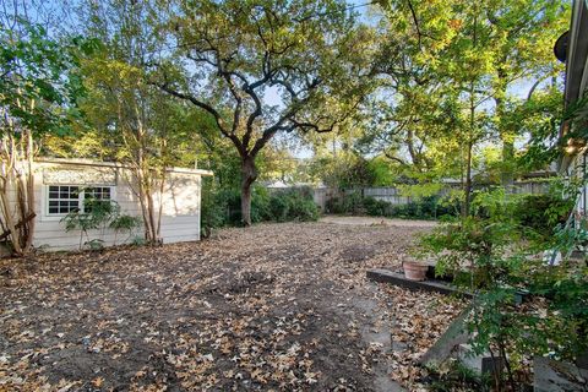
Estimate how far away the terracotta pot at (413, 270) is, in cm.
398.4
